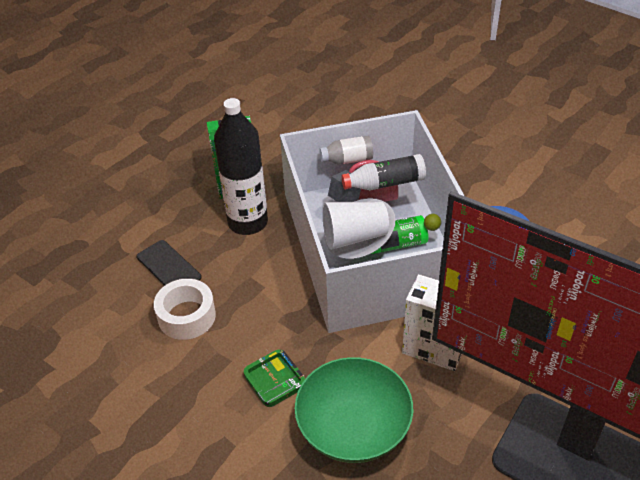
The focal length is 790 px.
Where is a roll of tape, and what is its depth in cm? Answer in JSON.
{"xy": [181, 295], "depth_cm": 154.6}
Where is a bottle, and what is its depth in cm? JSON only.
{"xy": [386, 173], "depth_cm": 157.2}
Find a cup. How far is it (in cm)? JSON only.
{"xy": [353, 222], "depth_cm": 148.8}
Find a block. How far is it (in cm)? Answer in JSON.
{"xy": [340, 190], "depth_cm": 161.7}
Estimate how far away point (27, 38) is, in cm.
226.0
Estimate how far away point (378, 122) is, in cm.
167.8
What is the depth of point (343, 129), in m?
1.668
